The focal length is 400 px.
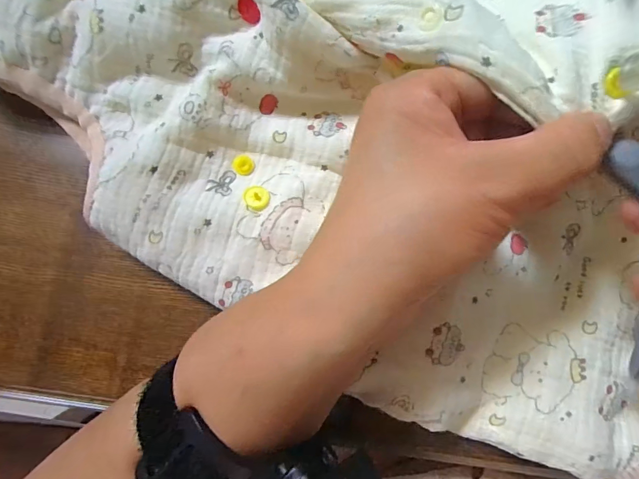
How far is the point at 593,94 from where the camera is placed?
0.466 feet

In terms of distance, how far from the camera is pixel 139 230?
7.66 inches

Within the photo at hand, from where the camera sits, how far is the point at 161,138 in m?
0.196

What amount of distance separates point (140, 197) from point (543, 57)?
18.2 cm

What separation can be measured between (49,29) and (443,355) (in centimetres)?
24.4

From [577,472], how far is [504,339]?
2.68 inches

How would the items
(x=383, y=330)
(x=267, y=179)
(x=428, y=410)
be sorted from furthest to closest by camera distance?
1. (x=267, y=179)
2. (x=428, y=410)
3. (x=383, y=330)

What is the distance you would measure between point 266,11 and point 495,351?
0.628 feet

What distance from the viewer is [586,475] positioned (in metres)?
0.183

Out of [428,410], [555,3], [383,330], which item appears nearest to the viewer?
[383,330]

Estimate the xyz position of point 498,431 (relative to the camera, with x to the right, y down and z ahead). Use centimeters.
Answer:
(8.6, 9.2, 18.8)

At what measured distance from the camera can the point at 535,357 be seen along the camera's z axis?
188mm

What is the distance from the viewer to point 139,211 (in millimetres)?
194

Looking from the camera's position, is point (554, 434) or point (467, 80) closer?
point (467, 80)

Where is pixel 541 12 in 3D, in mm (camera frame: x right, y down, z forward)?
(87, -89, 152)

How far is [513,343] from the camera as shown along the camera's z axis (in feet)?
0.628

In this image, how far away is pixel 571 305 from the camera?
19.4 centimetres

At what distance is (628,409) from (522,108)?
161 millimetres

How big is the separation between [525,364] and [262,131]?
172 mm

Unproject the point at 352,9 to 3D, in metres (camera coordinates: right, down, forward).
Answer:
(0.014, -0.097, 0.167)

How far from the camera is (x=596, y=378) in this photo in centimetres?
18.6

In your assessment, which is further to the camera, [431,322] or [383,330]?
[431,322]

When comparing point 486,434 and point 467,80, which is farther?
point 486,434
